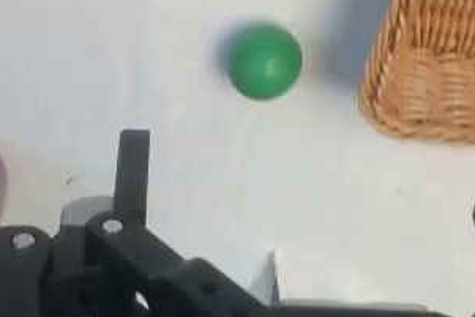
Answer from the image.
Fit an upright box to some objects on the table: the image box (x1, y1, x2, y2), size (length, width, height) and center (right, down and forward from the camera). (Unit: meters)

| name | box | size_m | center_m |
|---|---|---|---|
| green ball | [229, 24, 303, 101] | [0.039, 0.036, 0.040] | [0.015, -0.059, 0.584] |

